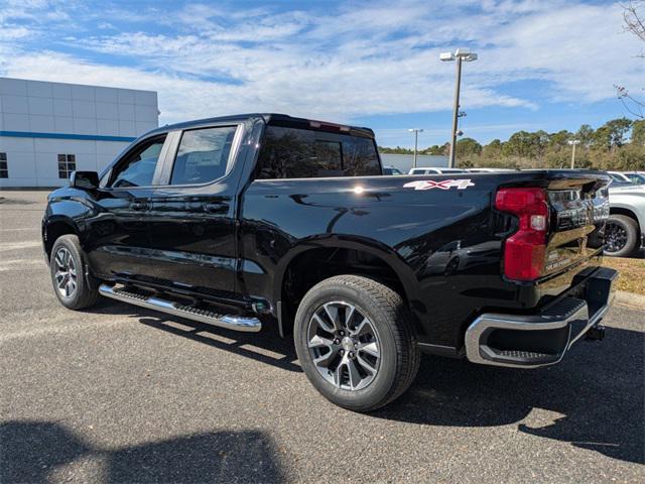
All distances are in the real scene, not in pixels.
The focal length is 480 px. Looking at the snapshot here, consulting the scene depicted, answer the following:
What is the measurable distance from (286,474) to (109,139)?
132 feet

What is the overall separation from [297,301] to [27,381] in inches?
80.7

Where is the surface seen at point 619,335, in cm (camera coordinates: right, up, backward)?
(284, -89, -461)

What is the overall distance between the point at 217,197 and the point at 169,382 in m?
1.43

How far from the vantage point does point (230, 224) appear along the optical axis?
12.1ft

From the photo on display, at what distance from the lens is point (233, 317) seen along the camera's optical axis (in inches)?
148

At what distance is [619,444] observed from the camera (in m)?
2.78

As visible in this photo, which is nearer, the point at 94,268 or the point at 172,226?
the point at 172,226

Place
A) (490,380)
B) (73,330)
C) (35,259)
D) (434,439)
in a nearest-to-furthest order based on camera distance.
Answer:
(434,439) → (490,380) → (73,330) → (35,259)

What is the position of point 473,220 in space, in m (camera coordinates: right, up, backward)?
(0.82, 0.12, -2.63)

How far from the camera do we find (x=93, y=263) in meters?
5.07

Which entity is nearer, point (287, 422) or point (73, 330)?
point (287, 422)

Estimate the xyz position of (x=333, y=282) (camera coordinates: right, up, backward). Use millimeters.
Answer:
(70, -269, -3176)

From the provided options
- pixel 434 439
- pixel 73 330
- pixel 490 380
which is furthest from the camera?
pixel 73 330

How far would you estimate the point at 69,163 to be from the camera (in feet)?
121

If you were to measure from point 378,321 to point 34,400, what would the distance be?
2366mm

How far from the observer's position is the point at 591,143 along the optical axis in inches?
2859

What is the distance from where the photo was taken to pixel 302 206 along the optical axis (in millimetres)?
3297

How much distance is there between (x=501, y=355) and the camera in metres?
2.63

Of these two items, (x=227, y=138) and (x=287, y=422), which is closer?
(x=287, y=422)

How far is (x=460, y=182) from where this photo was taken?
271 centimetres

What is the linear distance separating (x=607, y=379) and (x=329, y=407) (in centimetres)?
215

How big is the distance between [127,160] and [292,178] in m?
2.10
